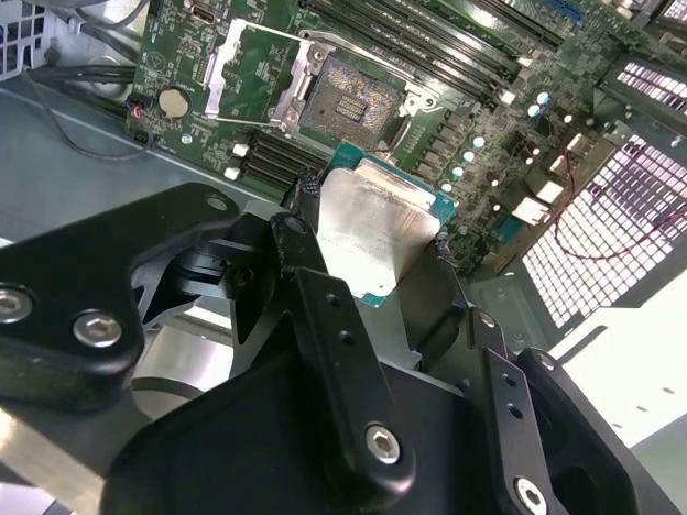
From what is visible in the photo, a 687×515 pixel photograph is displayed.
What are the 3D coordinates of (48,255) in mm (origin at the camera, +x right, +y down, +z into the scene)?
(-46, 0, 67)

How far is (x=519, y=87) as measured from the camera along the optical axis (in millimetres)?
280

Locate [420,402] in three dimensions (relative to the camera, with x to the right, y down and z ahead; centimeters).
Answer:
(1.4, 2.7, 8.1)

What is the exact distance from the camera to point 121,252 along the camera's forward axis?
7.5 cm

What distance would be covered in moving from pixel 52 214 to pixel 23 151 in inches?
2.46

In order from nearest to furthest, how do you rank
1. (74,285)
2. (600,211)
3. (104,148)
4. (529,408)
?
(74,285) → (529,408) → (600,211) → (104,148)

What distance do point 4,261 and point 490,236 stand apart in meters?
0.348

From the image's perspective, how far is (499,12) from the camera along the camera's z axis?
0.866 feet

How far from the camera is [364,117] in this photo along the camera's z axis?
305mm

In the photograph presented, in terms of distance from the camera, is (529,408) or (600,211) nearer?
(529,408)

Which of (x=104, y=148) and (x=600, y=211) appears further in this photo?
(x=104, y=148)

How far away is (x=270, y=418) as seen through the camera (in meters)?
0.067

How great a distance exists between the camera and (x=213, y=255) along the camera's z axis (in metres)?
0.102

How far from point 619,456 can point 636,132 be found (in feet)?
0.832

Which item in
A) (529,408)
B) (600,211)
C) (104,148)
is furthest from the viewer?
(104,148)

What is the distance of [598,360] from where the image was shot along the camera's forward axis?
258mm

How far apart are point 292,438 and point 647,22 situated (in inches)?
11.65

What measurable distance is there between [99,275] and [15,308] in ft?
0.043

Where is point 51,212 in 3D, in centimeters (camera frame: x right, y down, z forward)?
(-15.6, -2.4, 22.9)

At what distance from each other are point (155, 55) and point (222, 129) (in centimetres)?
6.3

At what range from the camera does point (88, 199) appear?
25.3 cm

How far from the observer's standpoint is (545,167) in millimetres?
317

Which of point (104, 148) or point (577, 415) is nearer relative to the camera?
point (577, 415)
